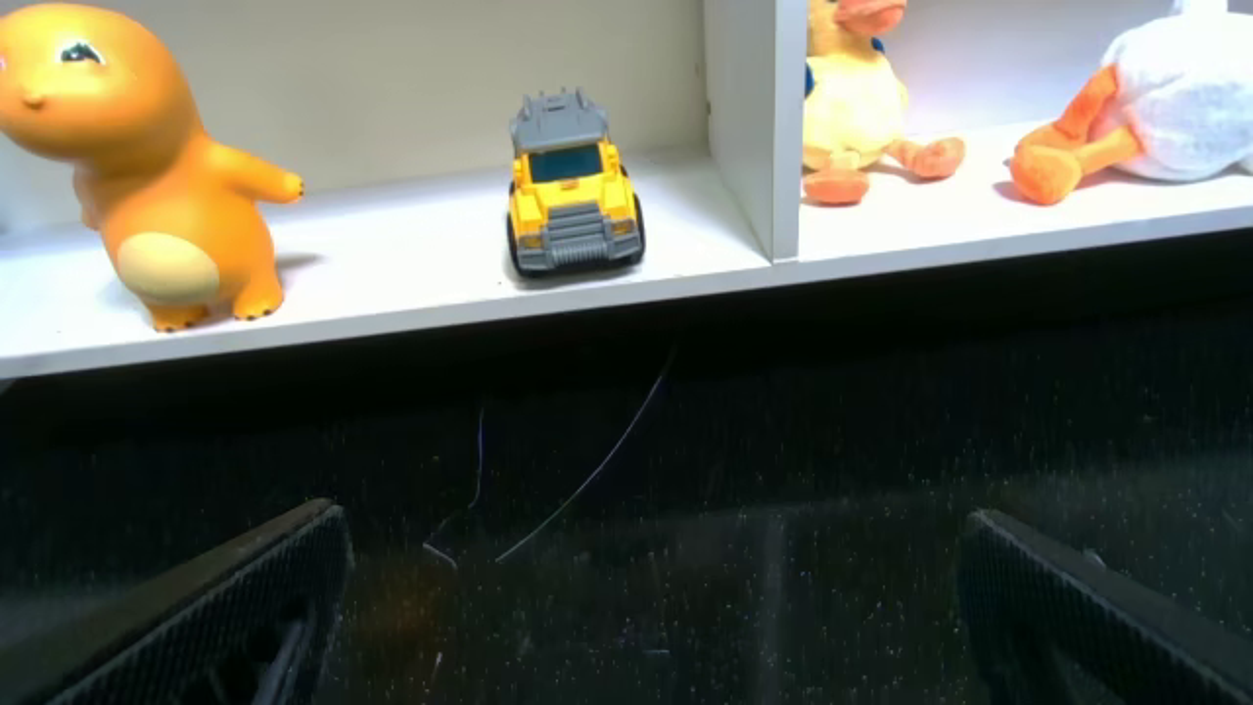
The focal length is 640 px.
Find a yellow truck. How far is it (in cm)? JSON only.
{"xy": [576, 218], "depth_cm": 27.8}
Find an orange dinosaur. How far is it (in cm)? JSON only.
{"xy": [98, 104], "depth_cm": 24.4}
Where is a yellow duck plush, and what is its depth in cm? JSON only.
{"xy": [858, 96], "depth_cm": 32.5}
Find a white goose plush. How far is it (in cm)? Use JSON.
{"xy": [1156, 120], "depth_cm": 28.5}
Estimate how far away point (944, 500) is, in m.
0.295
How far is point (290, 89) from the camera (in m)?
0.422
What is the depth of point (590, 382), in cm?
40.3
